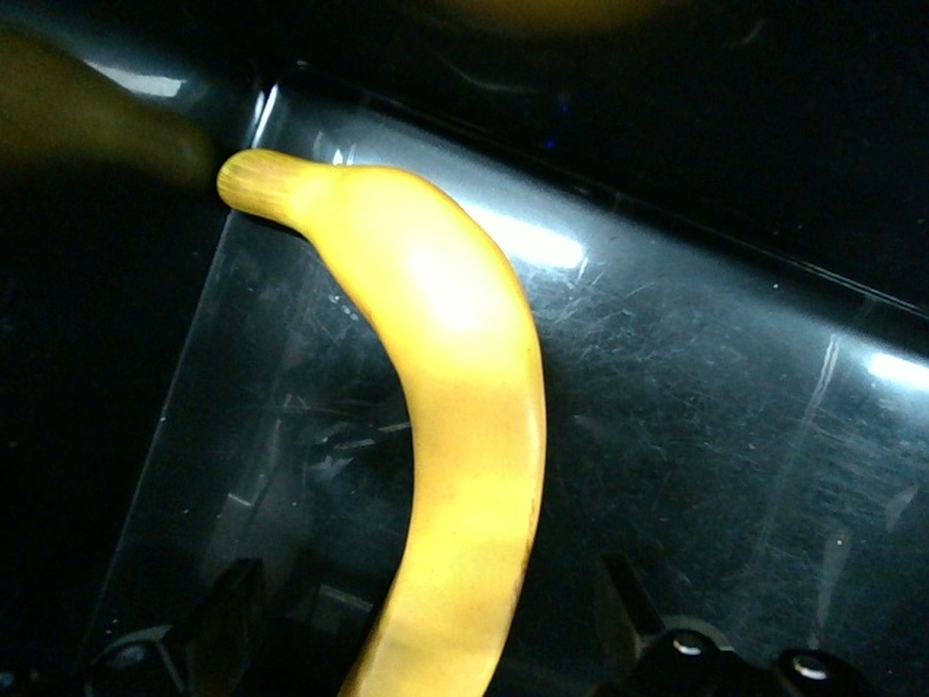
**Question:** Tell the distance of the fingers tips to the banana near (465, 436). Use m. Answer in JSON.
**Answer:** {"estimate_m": 0.052}

